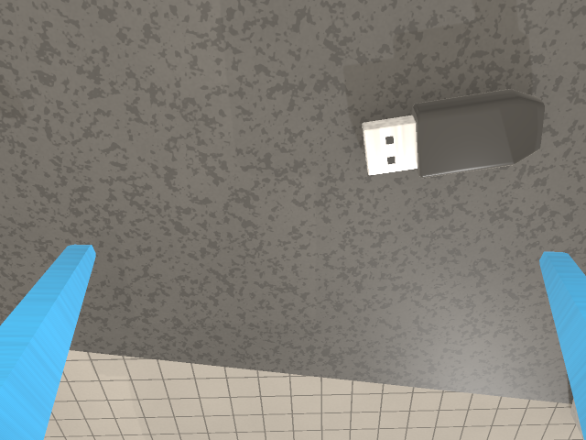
Question: What depth would a depth sensor at the camera report for the plug at (457, 135)?
a: 4in
b: 2in
c: 9in
d: 19in
Answer: a

Question: Is it more than 8.5in from the camera to the spot at pixel (555, 231)?
a: Yes
b: No
Answer: b

Question: Report the depth value at the spot at pixel (391, 267).
a: 12in
b: 1in
c: 3in
d: 6in
Answer: d

Question: Find the real distance, not the image one, between the spot at pixel (9, 22) and the plug at (457, 135).
a: 4in
b: 6in
Answer: a

Question: Camera-to-spot at pixel (205, 30) range?
a: 4in
b: 8in
c: 6in
Answer: a

Question: need distance the spot at pixel (276, 89) to the spot at pixel (555, 231)
a: 7in
b: 2in
c: 3in
d: 1in
Answer: c

Question: what depth is the spot at pixel (9, 22) at
a: 9in
b: 4in
c: 6in
Answer: b

